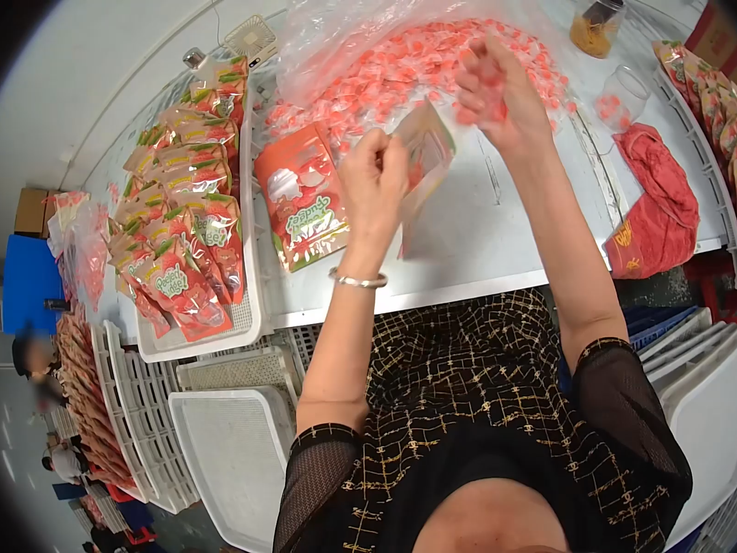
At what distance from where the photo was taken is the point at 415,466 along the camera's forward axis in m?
0.196

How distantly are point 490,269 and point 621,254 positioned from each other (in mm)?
253

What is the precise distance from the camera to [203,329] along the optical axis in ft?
1.740

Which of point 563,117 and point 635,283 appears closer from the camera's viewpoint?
point 563,117

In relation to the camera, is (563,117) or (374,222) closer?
(374,222)

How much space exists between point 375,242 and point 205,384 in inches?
36.70

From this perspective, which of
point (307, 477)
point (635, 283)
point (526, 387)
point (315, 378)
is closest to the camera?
point (307, 477)

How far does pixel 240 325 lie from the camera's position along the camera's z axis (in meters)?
0.509

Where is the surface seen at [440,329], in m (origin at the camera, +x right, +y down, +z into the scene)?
(0.149, 0.110, 0.567)

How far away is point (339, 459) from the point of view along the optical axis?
0.217 meters

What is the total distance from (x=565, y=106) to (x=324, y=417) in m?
0.667

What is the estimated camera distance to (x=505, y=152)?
218 millimetres

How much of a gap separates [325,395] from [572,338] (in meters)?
0.289

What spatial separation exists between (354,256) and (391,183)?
2.86 inches

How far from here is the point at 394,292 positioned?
45.5 cm

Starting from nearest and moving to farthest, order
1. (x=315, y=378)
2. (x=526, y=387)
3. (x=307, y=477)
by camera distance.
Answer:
(x=307, y=477) → (x=526, y=387) → (x=315, y=378)

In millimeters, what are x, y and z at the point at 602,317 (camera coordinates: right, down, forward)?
(248, 42, 222)

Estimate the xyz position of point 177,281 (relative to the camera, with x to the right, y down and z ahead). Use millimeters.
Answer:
(-375, 7, 461)

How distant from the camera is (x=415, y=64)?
439 mm

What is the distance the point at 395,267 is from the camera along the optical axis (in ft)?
1.519

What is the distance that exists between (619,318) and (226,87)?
80.1cm

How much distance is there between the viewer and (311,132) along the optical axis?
480mm
